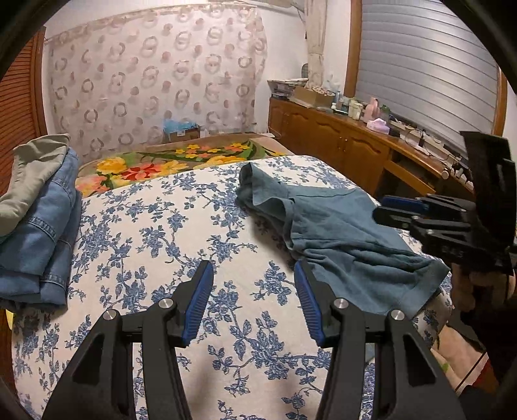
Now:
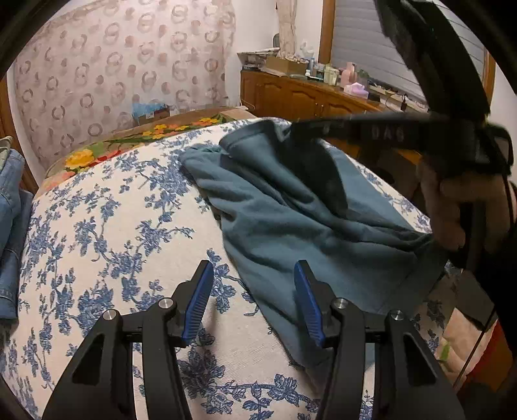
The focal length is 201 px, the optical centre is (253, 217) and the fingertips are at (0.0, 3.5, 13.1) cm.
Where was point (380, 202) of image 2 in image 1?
[391, 234]
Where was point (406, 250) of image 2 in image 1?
[411, 271]
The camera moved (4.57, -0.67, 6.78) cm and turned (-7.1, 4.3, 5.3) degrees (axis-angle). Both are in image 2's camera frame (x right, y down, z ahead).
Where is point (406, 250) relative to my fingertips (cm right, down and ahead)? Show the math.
In image 1: (411, 271)
Lens distortion: too large to triangulate
Estimated depth ≈ 15.8 cm
Right of the camera ≈ 15.6 cm
Down from the camera ≈ 3.3 cm
Offset = (right, down, depth) − fingertips = (15.6, 3.3, 15.8) − (0.0, 3.5, 13.1) = (15.6, -0.2, 2.7) cm
Would closing now pinch that exact spot? no
